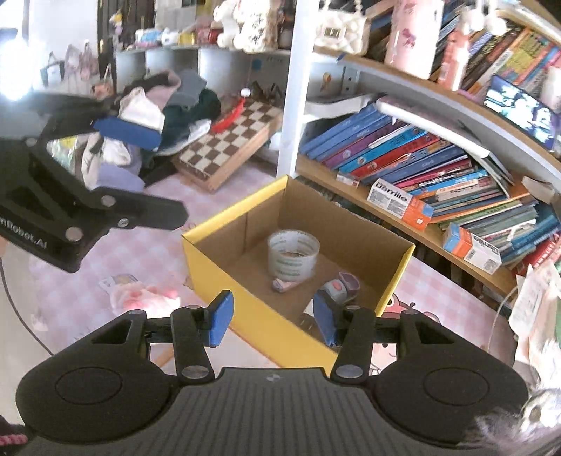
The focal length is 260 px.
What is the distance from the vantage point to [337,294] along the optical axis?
361 mm

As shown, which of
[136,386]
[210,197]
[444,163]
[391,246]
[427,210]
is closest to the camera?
[136,386]

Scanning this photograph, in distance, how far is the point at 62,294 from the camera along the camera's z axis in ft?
1.096

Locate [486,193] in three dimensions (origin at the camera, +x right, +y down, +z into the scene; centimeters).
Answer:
(44.4, -8.4, 40.3)

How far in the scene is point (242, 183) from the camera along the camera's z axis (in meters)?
0.615

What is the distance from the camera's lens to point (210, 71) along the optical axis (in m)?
0.731

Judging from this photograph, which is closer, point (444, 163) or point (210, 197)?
point (444, 163)

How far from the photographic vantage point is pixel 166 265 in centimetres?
41.6

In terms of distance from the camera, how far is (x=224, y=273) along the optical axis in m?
0.272

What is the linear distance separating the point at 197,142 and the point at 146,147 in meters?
0.442

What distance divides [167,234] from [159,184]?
0.184m

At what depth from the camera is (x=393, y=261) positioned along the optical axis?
0.367 meters

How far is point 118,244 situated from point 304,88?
481 millimetres

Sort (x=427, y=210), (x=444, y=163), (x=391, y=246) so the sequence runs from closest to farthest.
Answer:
(x=391, y=246) < (x=444, y=163) < (x=427, y=210)

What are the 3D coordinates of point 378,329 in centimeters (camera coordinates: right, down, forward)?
(3.8, 3.4, 8.4)

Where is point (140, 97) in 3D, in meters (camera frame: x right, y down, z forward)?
(-0.345, -0.356, 0.554)

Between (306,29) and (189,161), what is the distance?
0.390 m

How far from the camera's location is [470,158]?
39.1cm

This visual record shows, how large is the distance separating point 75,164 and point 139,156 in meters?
0.356

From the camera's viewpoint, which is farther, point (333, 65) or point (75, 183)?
point (333, 65)

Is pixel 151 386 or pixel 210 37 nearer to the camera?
pixel 151 386

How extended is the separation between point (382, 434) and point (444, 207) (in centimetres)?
58.0

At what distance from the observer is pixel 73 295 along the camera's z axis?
33.9 centimetres
